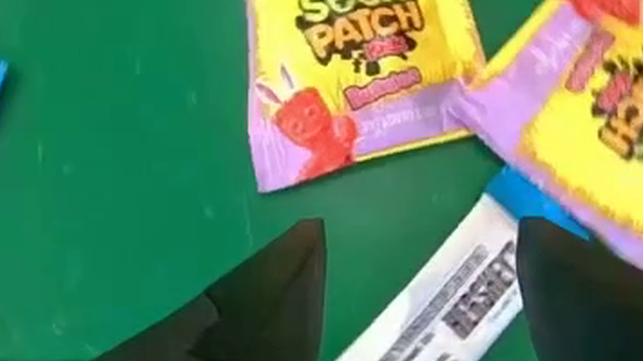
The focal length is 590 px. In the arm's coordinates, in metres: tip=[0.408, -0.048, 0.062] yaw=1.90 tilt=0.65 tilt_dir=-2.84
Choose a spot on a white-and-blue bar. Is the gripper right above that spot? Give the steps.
White-and-blue bar: pixel (428, 332)
Where the gripper would land: (408, 275)
Error right in the image ≈ 0.005 m
Error up in the image ≈ -0.016 m
Image right, in the arm's axes = (cos(yaw), sin(yaw)) = (cos(1.90), sin(1.90)) = (-0.323, 0.946)
Image up, in the arm's axes = (-sin(yaw), cos(yaw)) = (-0.946, -0.323)
Move = error right × image right + error up × image up = 0.005 × (-0.323, 0.946) + (-0.016) × (-0.946, -0.323) = (0.014, 0.010) m
Target = tip + move = (0.408, -0.048) + (0.014, 0.010) = (0.422, -0.038) m
Length of the move = √(0.014² + 0.010²) = 0.017 m
Lined up (within 0.02 m)? 0.017 < 0.02, so yes
